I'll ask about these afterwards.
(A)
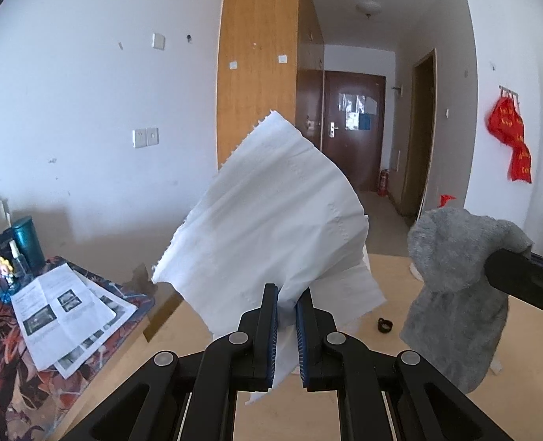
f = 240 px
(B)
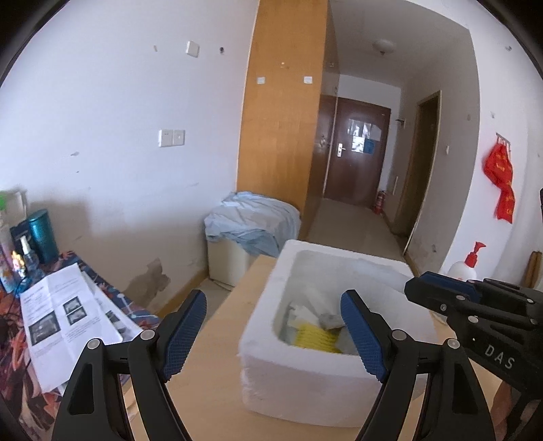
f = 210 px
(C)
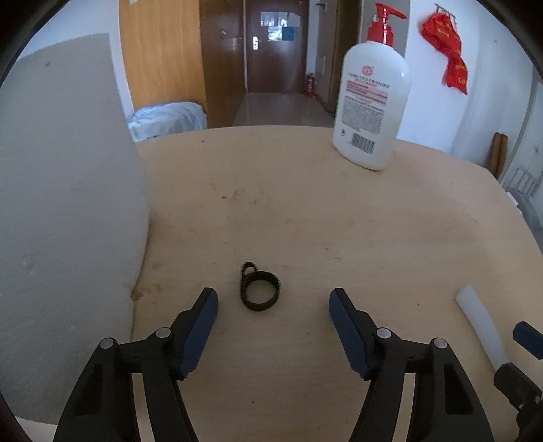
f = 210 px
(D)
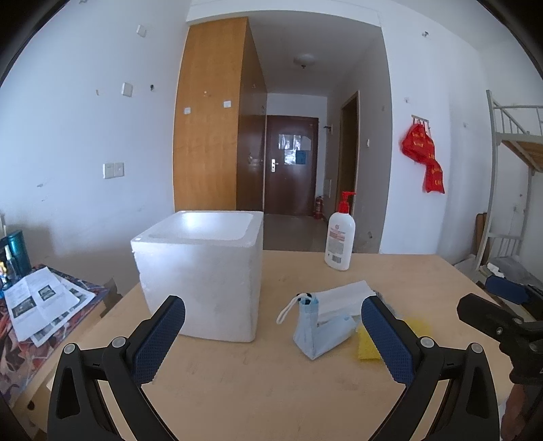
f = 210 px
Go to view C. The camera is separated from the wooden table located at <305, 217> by 0.6 feet.
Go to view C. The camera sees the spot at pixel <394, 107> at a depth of 0.5 feet.
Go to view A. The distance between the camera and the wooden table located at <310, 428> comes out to 0.7 feet.
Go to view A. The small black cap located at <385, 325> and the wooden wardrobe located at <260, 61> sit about 5.6 feet from each other.
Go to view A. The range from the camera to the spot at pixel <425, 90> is 7.0 feet.
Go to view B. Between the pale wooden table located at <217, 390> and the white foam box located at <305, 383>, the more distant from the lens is the pale wooden table.
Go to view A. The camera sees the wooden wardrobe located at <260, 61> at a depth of 4.7 feet.
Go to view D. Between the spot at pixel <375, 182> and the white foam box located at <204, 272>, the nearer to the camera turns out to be the white foam box located at <204, 272>.
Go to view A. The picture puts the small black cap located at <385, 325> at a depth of 1.2 feet.
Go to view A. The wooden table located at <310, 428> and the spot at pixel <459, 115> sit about 6.8 feet from each other.
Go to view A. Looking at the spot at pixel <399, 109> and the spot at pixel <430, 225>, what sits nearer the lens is the spot at pixel <430, 225>.
